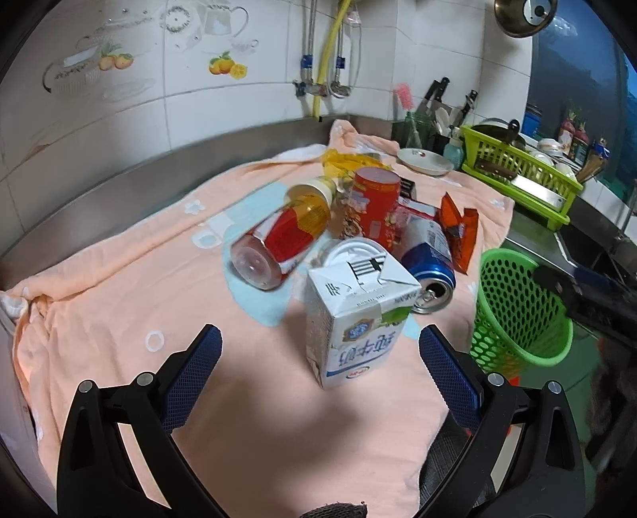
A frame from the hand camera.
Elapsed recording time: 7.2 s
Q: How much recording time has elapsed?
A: 7.2 s
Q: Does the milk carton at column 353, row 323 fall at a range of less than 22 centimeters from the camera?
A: yes
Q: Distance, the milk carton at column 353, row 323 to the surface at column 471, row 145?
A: Around 67.9 centimeters, point to point.
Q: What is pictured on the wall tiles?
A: The tiles are decorated with pictures of fruit and kitchenware such as a pitcher.
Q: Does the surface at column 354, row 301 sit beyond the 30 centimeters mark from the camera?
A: no
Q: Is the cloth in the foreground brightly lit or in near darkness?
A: Brightly lit, with some soft shadows
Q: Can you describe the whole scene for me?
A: A black two-fingered gripper reaches toward a group of drink containers and wrappers piled on a peach-colored cloth. Behind the cloth is a white tiled wall with pipes, and on the right are green plastic baskets and kitchen items near a window.
